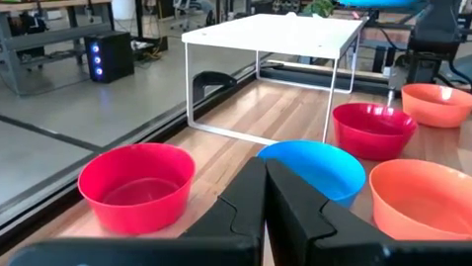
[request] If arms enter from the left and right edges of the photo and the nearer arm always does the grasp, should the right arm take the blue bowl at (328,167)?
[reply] yes
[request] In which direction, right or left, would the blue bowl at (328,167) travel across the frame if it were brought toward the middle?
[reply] left
